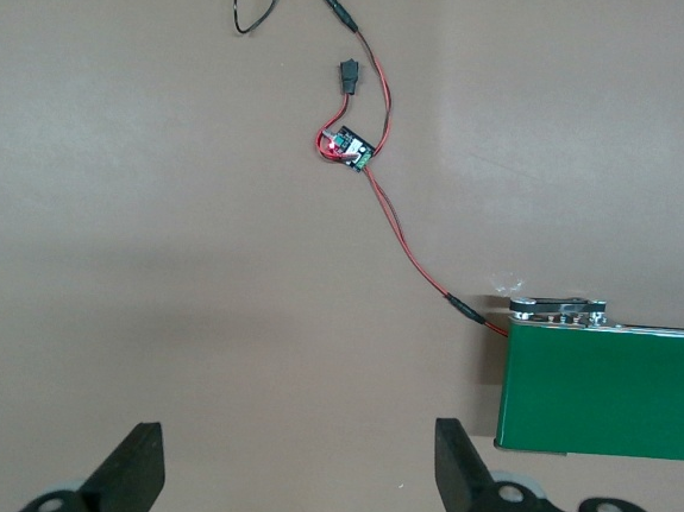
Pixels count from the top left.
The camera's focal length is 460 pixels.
3D distance between point [661, 225] and point [453, 329]: 286 millimetres
depth to point [642, 184]: 569 millimetres
estimated depth of point [661, 225]: 575 millimetres
point [453, 329] distance from viewpoint: 591 millimetres
